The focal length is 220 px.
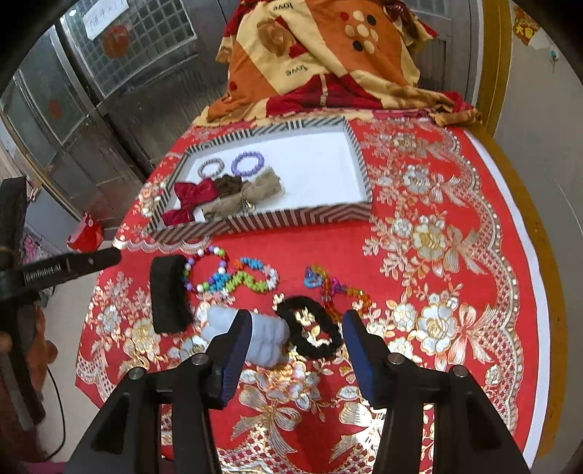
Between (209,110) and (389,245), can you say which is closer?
(389,245)

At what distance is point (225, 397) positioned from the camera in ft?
0.21

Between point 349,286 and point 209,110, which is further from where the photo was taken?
point 209,110

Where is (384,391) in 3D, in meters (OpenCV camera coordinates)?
(0.031, 0.045, 0.062)

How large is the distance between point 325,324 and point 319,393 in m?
0.07

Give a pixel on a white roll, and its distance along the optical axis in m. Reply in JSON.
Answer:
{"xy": [268, 339], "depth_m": 0.190}

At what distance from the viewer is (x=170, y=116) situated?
2.464 ft

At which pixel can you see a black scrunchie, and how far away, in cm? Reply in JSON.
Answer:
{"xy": [310, 330], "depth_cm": 22.1}

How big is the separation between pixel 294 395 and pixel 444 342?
0.16 meters

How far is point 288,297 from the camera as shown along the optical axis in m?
0.24

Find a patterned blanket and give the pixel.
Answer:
(321, 62)

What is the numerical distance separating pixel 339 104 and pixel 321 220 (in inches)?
13.64

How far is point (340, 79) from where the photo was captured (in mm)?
411

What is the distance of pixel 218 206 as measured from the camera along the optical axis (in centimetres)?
28.0

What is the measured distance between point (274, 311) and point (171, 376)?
0.561ft

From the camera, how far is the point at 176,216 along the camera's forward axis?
32.0cm

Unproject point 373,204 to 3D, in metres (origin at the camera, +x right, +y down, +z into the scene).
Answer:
(0.107, -0.072, 0.282)

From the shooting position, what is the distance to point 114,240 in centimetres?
34.9

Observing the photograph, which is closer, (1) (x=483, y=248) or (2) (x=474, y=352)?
(2) (x=474, y=352)

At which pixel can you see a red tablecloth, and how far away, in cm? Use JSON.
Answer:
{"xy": [437, 255], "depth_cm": 22.8}

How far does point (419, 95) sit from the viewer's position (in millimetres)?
356
